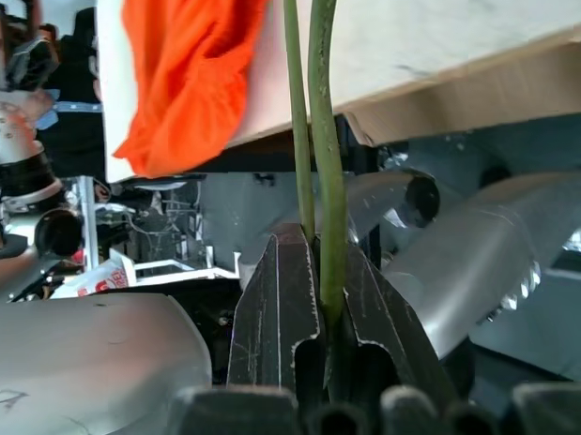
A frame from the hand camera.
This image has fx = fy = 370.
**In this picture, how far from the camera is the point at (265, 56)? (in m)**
0.237 m

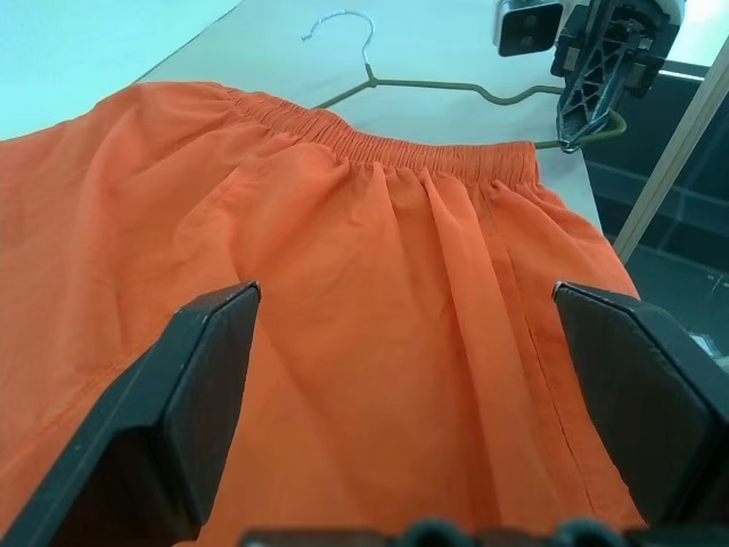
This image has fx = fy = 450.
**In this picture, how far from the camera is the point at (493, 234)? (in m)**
0.209 m

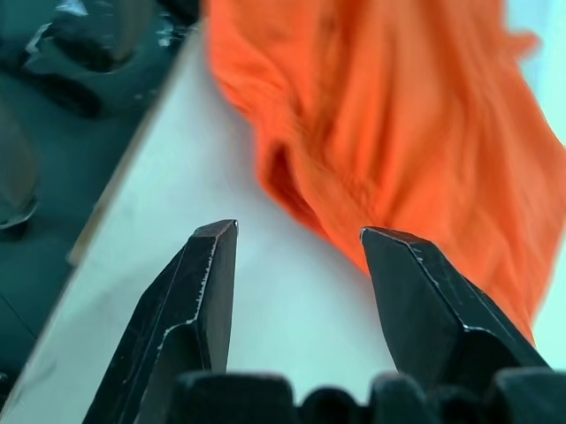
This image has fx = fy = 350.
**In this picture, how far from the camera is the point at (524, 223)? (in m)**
0.257 m

